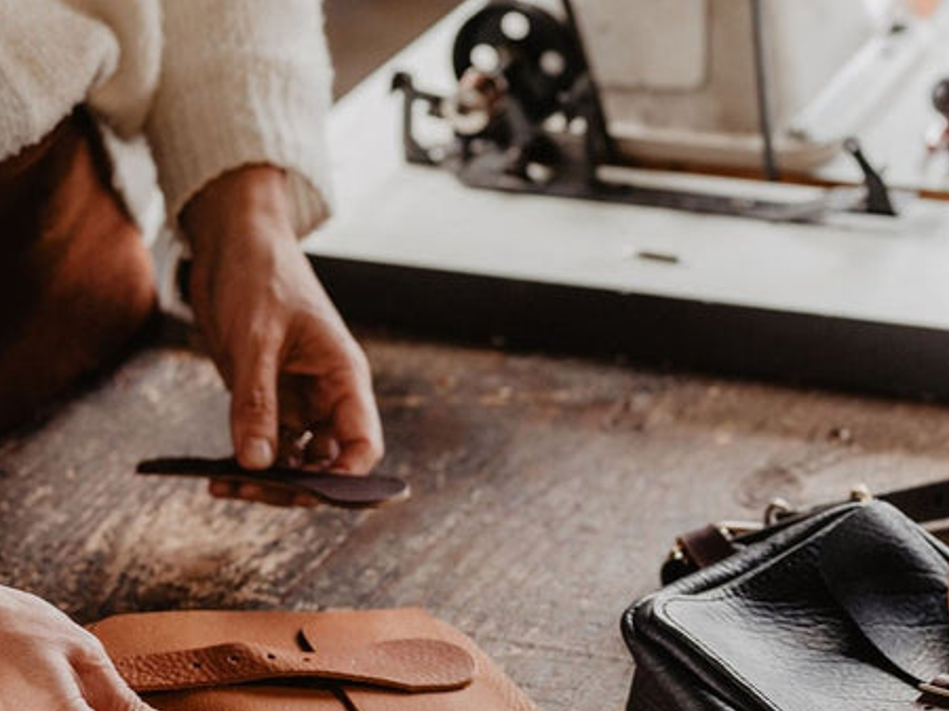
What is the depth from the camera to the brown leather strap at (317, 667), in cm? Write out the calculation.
Opposite edges: (117, 669), (474, 664)
Real size across the view: about 20.3 cm
Size in the image = sqrt((474 - 117)^2 + (669 - 664)^2) = 357 px
Focal length: about 1980 px
Distance from the camera = focal length * real size / size in the image = 1980 * 20.3 / 357 = 112.6 cm
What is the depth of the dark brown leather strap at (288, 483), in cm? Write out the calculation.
Opposite edges: (134, 467), (407, 495)
Real size across the view: about 18.5 cm
Size in the image = sqrt((407 - 134)^2 + (495 - 467)^2) = 274 px
Distance from the camera = focal length * real size / size in the image = 1980 * 18.5 / 274 = 133.7 cm
